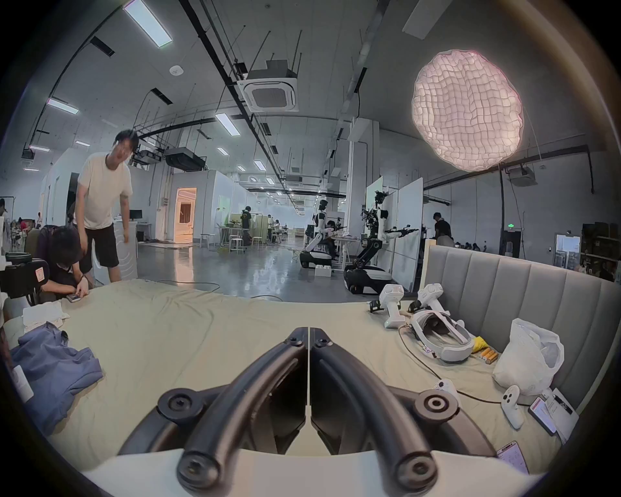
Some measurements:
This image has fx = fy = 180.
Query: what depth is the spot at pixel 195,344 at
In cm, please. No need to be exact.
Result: 45 cm
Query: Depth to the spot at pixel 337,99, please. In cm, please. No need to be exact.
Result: 426 cm
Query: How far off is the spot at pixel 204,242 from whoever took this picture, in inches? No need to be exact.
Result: 237 in
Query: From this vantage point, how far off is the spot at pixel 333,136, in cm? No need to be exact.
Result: 583 cm
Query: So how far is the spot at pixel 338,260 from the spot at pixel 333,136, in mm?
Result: 4548 mm
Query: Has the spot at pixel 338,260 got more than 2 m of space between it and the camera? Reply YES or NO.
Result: YES
